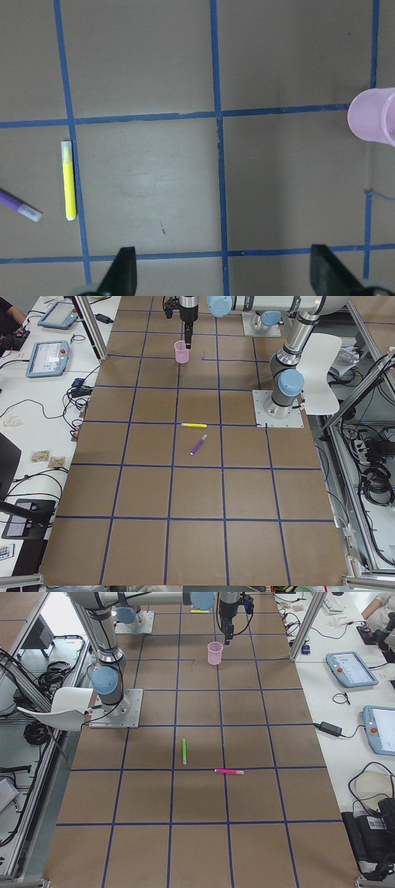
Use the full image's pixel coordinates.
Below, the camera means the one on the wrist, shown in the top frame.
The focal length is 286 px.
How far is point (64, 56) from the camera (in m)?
0.450
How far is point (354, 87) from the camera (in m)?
0.445
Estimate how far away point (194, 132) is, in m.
0.462
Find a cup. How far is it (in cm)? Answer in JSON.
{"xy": [373, 116], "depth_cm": 37.9}
